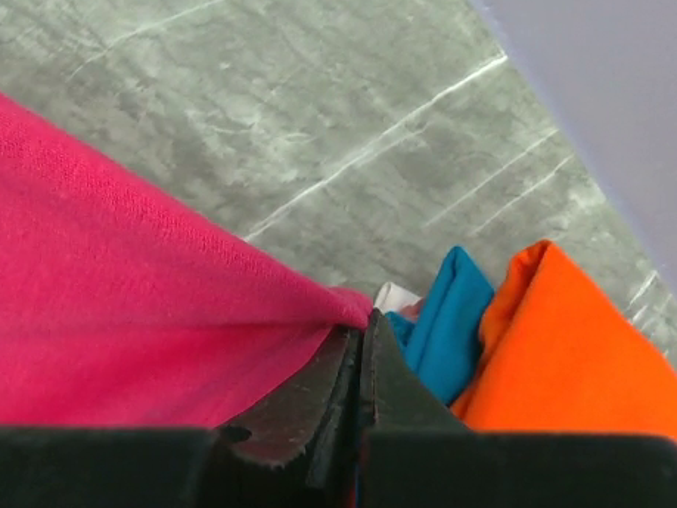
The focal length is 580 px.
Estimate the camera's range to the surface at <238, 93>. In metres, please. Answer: 0.211 m
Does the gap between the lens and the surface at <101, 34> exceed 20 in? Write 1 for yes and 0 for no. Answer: 0
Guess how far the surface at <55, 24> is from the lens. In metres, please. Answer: 0.185 m
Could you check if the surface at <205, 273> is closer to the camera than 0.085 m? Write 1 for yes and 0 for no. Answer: 0
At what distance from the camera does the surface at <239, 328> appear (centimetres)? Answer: 19.1 cm
